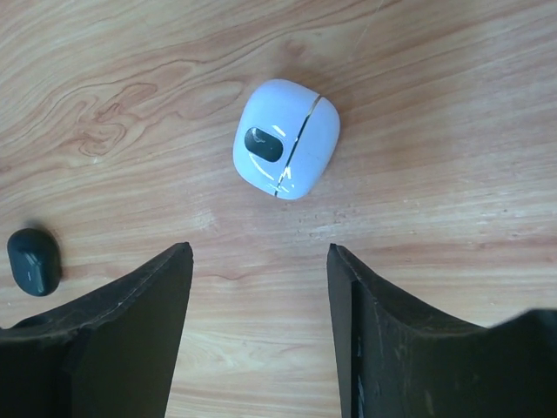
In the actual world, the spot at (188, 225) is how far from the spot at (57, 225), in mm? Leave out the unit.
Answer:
126
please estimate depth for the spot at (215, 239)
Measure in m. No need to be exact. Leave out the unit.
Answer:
0.24
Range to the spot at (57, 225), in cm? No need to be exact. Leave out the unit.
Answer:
29
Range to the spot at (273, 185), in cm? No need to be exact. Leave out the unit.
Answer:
18
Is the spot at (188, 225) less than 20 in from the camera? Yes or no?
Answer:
Yes
